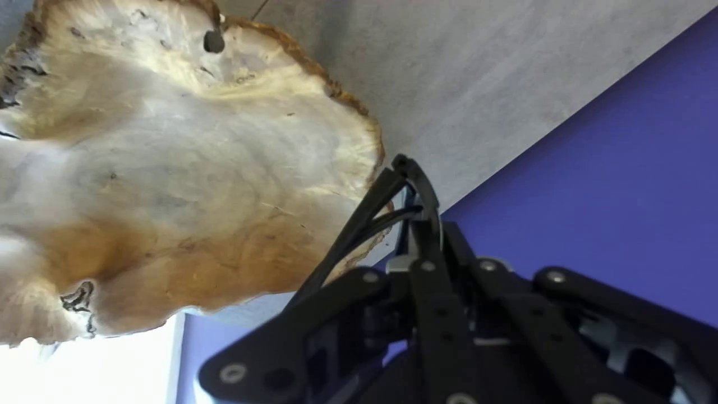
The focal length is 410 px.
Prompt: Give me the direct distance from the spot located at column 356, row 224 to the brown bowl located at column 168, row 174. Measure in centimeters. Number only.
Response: 15.8

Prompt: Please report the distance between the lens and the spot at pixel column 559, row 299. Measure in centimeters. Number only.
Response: 11.3

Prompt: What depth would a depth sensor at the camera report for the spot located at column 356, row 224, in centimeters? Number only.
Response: 18.3

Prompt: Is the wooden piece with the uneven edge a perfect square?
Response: No, its outline is irregular and wavy rather than square.

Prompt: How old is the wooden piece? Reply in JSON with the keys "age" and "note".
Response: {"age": null, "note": "The age of the wooden piece can't be told from the photo."}

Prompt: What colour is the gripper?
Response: The gripper is mostly black.

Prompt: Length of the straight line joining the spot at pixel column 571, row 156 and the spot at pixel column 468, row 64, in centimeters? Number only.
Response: 12.6

